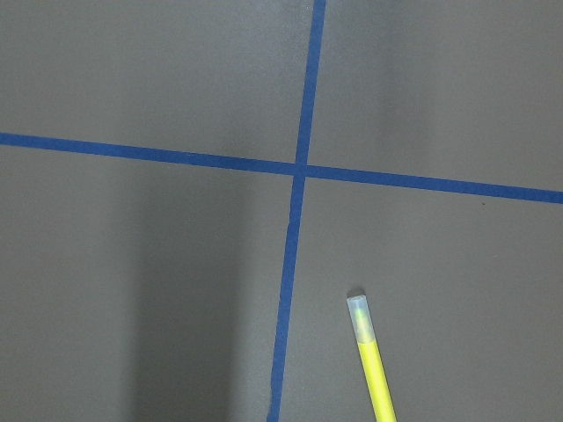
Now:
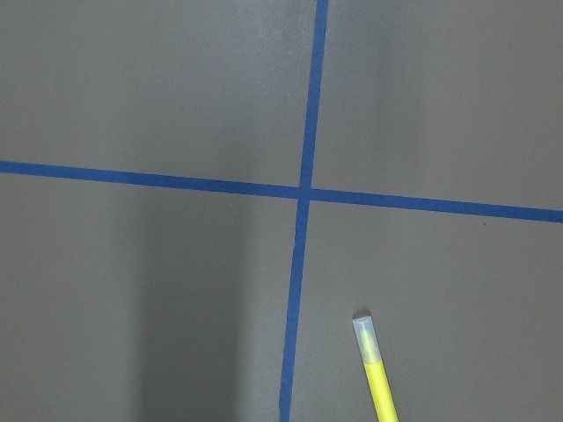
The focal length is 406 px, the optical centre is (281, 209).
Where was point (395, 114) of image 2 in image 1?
[394, 91]
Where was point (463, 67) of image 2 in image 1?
[464, 43]
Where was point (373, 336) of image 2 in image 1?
[367, 315]
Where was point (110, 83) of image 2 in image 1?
[106, 55]
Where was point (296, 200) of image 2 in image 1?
[291, 177]
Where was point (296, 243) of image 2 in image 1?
[290, 221]
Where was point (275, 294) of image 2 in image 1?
[269, 271]
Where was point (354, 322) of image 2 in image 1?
[349, 300]
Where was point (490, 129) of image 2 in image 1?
[491, 107]
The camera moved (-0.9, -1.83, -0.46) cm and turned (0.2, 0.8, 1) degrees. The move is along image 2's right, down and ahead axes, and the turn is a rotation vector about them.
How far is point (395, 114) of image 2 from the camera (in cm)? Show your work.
Match in image 1: (394, 91)
Lens distortion: small
Without the rotation = (394, 91) rotated by (-0.2, -0.8, -1) degrees = (386, 91)
Parallax in y = 91 - 114 = -23 px
Pixels from centre = 91 - 209 = -118 px
Depth = (focal length * move down - pixels from centre * move ahead) / parallax = (406 * (-1.83) - (-118) * (-0.46)) / (-23) = (-742.98 - 54.28) / (-23) = -797.26 / (-23) = 34.7 cm
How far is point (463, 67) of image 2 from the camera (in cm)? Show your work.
Match in image 1: (464, 43)
Lens distortion: small
Without the rotation = (464, 43) rotated by (-0.2, -0.8, -1) degrees = (454, 43)
Parallax in y = 43 - 67 = -24 px
Pixels from centre = 43 - 209 = -166 px
Depth = (focal length * move down - pixels from centre * move ahead) / parallax = (406 * (-1.83) - (-166) * (-0.46)) / (-24) = (-742.98 - 76.36) / (-24) = -819.34 / (-24) = 34.1 cm
